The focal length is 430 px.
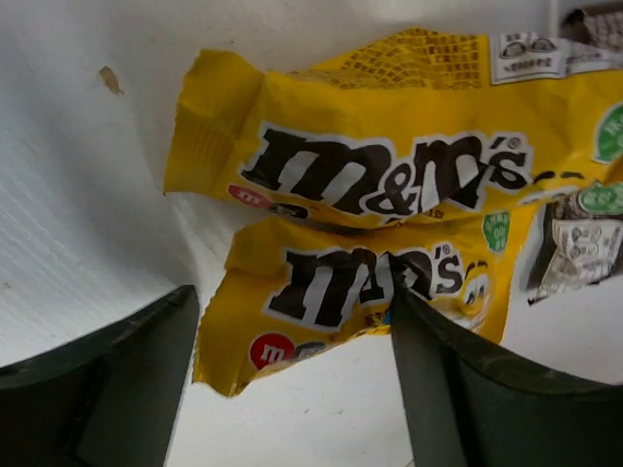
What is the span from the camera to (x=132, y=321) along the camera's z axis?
103 mm

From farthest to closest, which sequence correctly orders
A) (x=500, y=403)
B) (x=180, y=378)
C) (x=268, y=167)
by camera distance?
(x=180, y=378), (x=268, y=167), (x=500, y=403)

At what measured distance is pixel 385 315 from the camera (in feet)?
0.410

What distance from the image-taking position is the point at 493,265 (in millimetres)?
141

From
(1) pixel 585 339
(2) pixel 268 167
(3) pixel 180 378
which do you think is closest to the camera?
(2) pixel 268 167

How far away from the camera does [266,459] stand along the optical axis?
10.06 inches

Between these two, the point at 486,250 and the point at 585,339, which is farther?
the point at 585,339

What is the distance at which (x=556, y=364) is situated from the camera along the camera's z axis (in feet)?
0.821

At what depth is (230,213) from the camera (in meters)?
0.134

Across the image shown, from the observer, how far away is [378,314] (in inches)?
4.81

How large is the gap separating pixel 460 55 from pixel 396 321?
0.073 m

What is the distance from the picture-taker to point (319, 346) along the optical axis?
0.113m

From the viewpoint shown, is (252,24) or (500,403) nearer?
(500,403)

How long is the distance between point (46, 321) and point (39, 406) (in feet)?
0.340

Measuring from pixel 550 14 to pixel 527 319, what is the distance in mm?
145

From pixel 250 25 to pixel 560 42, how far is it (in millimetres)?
72

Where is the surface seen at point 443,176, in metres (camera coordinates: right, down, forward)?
(0.034, -0.015, 0.110)

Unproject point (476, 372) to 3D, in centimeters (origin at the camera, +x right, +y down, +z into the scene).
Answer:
(2.8, 2.3, 7.1)

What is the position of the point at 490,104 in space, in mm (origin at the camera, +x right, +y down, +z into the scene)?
(43, -31, 104)

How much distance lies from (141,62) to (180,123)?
2.9cm

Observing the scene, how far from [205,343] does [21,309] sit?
0.078 meters

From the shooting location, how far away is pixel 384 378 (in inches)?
8.65

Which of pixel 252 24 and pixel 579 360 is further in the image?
pixel 579 360
